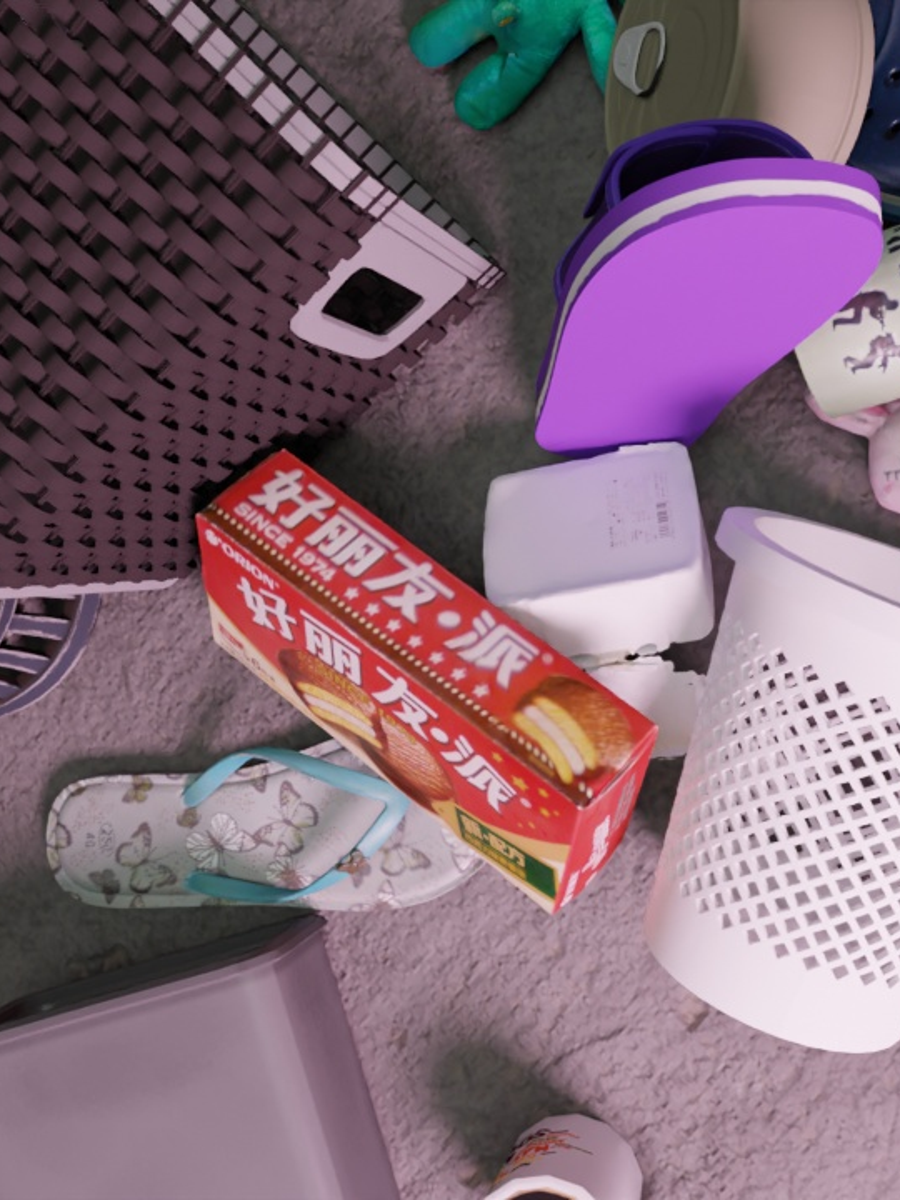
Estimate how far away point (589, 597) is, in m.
0.72
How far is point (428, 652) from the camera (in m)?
0.71
